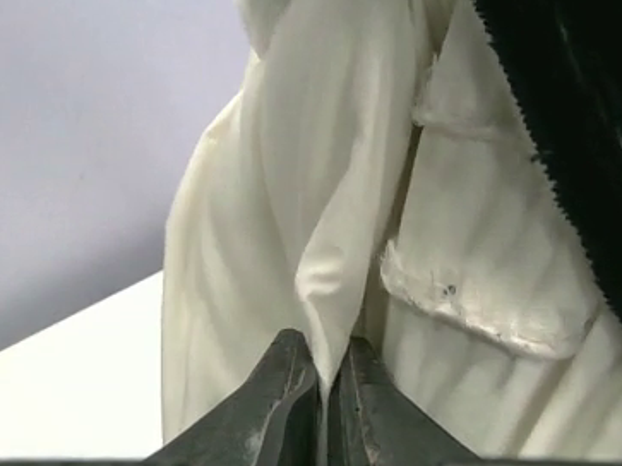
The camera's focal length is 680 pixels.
Check which of point 139,418 and point 163,136 is farther from the camera.
1. point 163,136
2. point 139,418
1

Along the viewing direction, how far away is point 148,64?
1. 70.6 cm
2. 30.5 cm
3. 107.5 cm
4. 46.4 cm
1

distance point 2,436 and point 173,5
1. 44.0 cm
2. 14.5 cm
3. 25.2 cm
1

